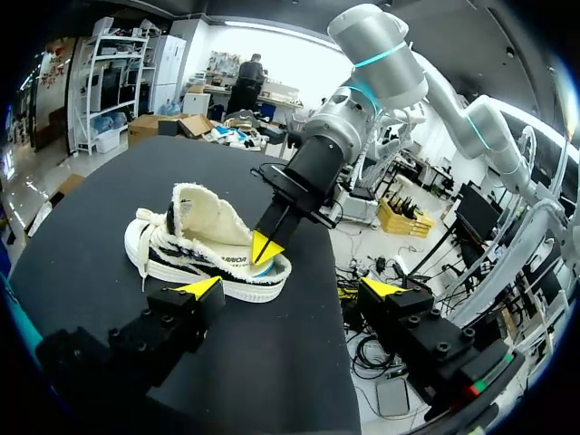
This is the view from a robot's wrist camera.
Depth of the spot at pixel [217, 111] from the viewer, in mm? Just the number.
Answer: 3609
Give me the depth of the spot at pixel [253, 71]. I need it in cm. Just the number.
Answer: 248.5
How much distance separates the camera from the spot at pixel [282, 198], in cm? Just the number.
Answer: 23.8
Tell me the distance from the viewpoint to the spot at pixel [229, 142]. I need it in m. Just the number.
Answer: 1.262
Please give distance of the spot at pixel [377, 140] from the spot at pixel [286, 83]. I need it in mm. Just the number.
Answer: 3123
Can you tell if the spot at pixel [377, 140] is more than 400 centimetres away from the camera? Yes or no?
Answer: no
